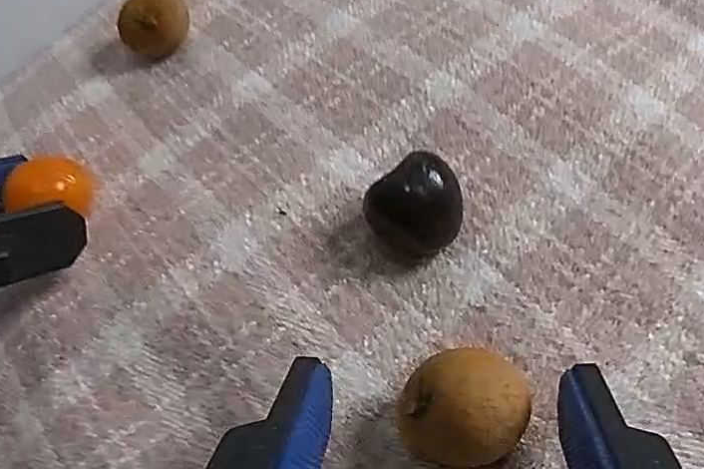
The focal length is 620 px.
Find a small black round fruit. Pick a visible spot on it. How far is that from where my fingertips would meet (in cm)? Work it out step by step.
Where the fingertips would meet: at (443, 390), depth ≈ 12.9 cm
Small black round fruit: at (415, 206), depth ≈ 14.6 cm
Ahead = object depth - fingertip depth = 14.6 - 12.9 = 1.7 cm
Right of the fingertips ≈ -0.7 cm
Down from the fingertips ≈ -4.0 cm
Straight-line distance = √(ahead² + right² + down²) = √(1.7² + (-0.7)² + (-4.0)²) = 4.4 cm
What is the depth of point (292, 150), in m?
0.17
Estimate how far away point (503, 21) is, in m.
0.20
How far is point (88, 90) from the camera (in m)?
0.20
